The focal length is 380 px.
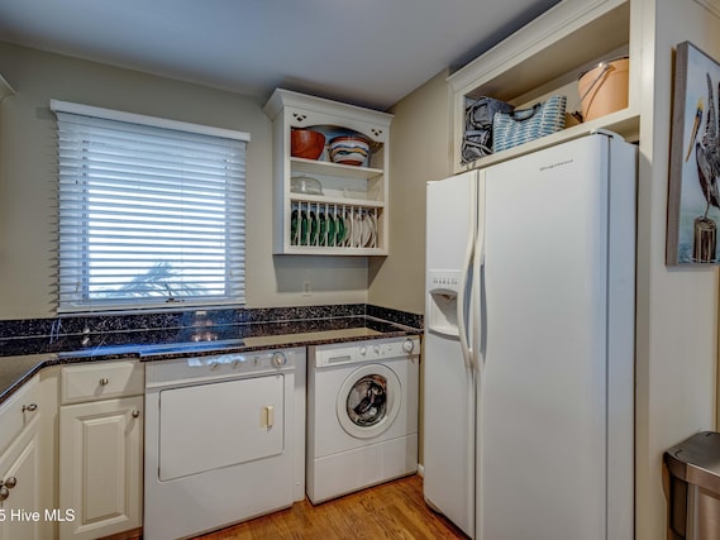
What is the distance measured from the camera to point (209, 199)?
100 inches

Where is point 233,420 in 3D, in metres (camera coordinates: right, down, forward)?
(-0.64, 0.77, 1.97)

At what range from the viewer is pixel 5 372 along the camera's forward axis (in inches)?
59.0

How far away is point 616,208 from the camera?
1.36 metres

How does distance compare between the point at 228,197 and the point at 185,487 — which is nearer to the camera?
the point at 185,487

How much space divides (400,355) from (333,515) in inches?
36.8

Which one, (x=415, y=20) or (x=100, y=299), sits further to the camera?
(x=100, y=299)

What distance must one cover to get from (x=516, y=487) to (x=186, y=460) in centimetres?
151

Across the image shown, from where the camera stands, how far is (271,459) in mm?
2071

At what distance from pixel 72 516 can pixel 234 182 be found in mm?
1963

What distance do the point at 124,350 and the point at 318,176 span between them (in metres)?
1.70

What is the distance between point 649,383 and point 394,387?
133 cm

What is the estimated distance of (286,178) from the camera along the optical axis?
8.27ft

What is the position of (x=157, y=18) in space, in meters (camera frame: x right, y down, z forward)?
(-0.96, -1.20, 1.84)

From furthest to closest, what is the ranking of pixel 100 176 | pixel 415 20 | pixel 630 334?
pixel 100 176 → pixel 415 20 → pixel 630 334

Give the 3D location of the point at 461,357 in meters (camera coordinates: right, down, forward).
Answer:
(0.49, 0.42, 1.84)

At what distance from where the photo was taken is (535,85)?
211 cm

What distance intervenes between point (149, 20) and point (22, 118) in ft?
3.00

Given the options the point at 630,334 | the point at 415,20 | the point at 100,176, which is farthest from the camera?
the point at 100,176

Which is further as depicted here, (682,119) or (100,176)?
(100,176)

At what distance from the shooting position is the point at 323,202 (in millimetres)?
2685

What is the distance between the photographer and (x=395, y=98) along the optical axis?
271 centimetres

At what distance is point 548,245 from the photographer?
1.44m
